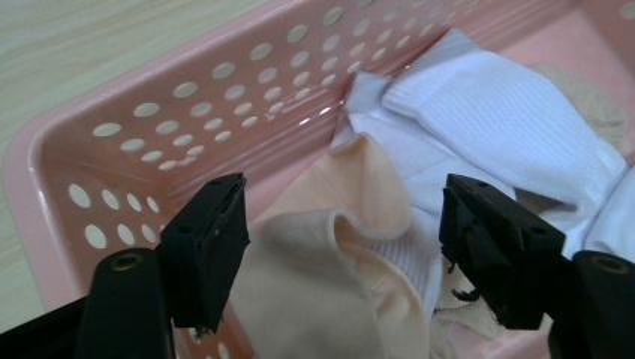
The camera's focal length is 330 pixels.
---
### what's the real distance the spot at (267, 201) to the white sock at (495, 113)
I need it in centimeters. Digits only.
12.5

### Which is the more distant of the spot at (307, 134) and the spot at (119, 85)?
spot at (307, 134)

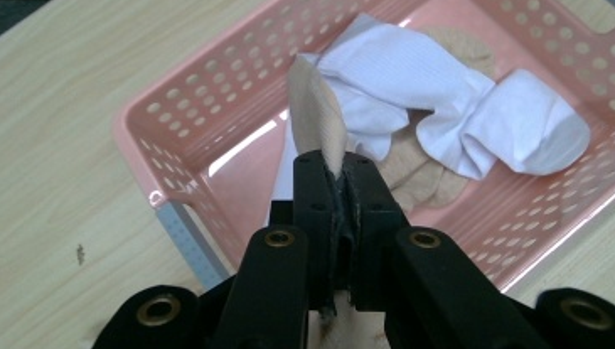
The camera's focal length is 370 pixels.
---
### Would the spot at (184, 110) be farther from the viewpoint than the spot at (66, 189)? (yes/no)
no

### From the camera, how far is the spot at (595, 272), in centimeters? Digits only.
26.0

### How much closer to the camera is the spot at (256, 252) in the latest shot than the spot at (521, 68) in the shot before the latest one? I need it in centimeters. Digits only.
10.3

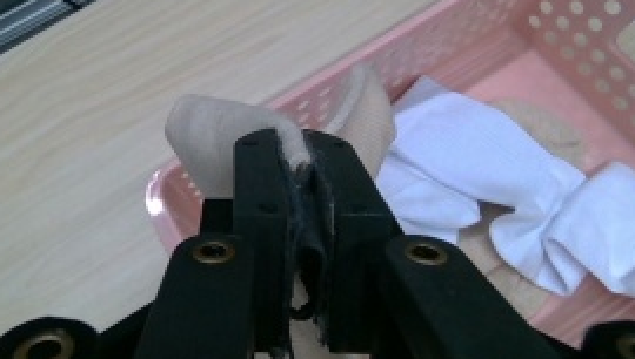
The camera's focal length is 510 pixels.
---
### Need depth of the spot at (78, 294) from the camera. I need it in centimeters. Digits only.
32.1

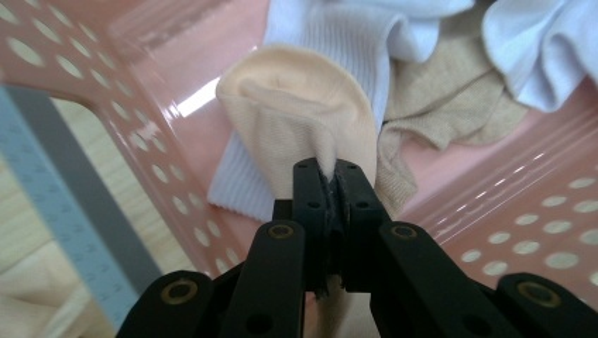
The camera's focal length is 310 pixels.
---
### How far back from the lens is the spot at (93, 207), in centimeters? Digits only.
8.0

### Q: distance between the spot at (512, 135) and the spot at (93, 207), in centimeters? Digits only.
18.4

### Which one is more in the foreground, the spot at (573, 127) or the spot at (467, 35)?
spot at (467, 35)

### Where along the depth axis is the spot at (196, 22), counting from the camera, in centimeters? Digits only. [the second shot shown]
31.7

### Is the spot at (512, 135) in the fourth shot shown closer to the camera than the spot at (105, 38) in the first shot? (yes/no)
yes

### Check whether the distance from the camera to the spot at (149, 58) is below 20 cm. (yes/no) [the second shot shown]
no

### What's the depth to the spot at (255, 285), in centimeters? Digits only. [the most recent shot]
5.6

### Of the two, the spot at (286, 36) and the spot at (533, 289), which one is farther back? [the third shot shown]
spot at (286, 36)

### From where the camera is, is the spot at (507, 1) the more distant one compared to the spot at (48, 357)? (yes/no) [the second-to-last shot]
yes

